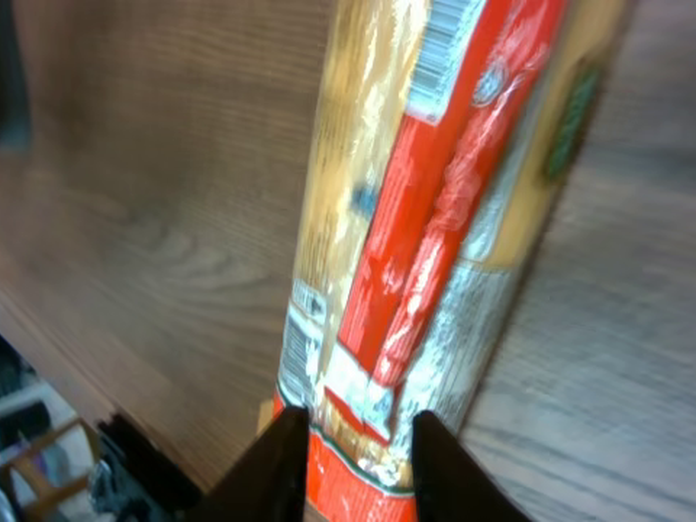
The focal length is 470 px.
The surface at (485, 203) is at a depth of 5.0in.
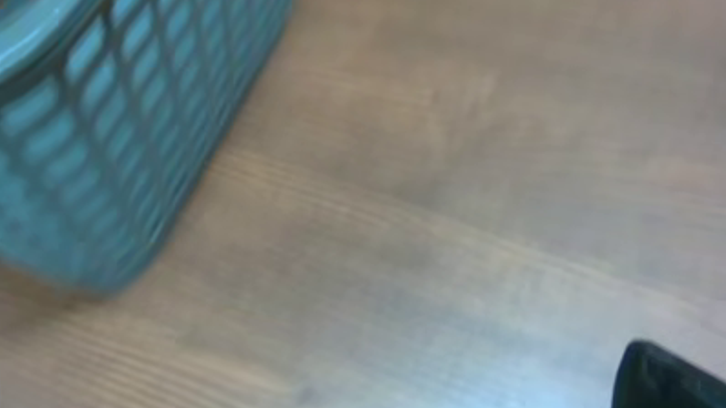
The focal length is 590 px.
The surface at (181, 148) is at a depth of 15.6in.
